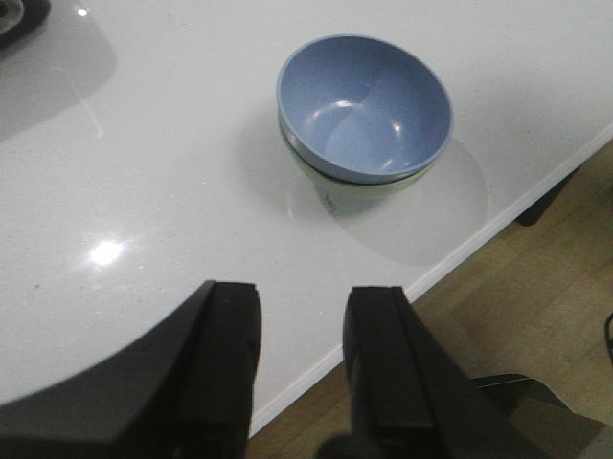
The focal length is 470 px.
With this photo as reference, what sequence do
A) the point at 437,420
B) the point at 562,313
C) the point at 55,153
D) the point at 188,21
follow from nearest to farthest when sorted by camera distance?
the point at 437,420 < the point at 55,153 < the point at 188,21 < the point at 562,313

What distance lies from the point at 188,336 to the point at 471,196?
13.49 inches

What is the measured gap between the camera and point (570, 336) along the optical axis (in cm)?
102.5

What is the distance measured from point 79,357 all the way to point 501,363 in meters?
0.906

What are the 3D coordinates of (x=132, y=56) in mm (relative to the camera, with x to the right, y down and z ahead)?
(-173, -150, 469)

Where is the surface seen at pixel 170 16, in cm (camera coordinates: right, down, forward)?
(-14.3, -20.1, 49.6)

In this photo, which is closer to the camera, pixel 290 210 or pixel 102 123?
pixel 290 210

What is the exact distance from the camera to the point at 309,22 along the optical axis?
48.9cm

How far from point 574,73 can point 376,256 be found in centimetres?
27.4

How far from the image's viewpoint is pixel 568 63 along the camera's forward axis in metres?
0.457

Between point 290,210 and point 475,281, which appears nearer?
point 290,210

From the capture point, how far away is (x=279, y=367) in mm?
329

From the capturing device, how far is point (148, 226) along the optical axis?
38.1 centimetres

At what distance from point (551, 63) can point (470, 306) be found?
0.711m

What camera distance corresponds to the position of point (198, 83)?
0.452 m

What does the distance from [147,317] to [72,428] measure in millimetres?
303

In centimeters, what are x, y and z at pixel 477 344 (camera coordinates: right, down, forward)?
(36.7, 29.5, 102.0)

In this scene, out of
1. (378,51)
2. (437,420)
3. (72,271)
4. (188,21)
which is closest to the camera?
(437,420)

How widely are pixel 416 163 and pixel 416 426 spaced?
12.36 inches

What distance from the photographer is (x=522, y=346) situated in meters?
1.016

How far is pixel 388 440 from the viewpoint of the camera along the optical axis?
73 mm

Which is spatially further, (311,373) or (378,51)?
(378,51)

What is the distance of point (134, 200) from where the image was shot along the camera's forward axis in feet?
1.288
